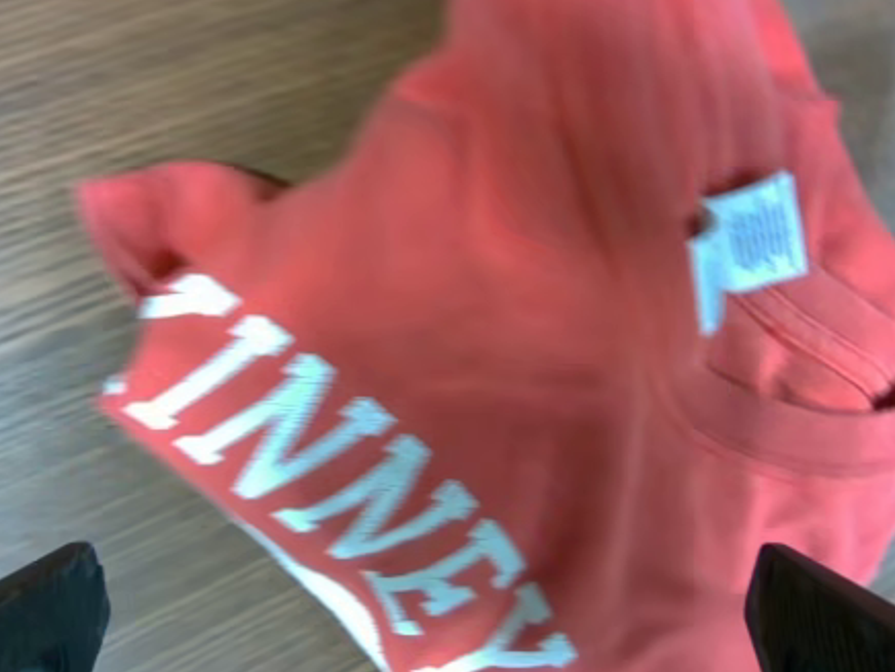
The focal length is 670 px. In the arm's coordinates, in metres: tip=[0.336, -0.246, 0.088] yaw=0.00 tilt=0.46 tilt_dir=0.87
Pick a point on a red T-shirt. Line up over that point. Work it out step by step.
Red T-shirt: pixel (427, 379)
Spot straight below the gripper: (351, 467)
Offset right in the image ≈ 0.018 m
Offset up in the image ≈ 0.019 m
Image right, in the arm's axes = (cos(yaw), sin(yaw)) = (cos(0.00), sin(0.00)) = (1.000, 0.000)
Image up, in the arm's axes = (-sin(yaw), cos(yaw)) = (0.000, 1.000)
Move = offset right × image right + offset up × image up = 0.018 × (1.000, 0.000) + 0.019 × (0.000, 1.000) = (0.018, 0.019) m
Goal = tip + move = (0.336, -0.246) + (0.018, 0.019) = (0.354, -0.227) m
Length of the move = √(0.018² + 0.019²) = 0.026 m
Lined up to begin with (within 0.02 m)? 0.026 ≥ 0.02, so no
